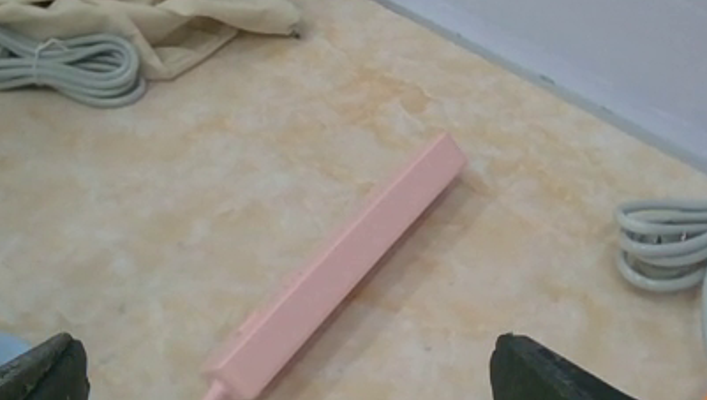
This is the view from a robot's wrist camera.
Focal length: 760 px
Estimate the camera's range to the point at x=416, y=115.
about 0.609 meters
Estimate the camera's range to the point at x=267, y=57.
about 0.676 meters
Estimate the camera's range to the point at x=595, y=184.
about 0.547 meters
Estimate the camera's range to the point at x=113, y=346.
about 0.467 meters
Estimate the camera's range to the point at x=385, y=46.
about 0.675 meters
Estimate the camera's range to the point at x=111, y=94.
about 0.632 meters
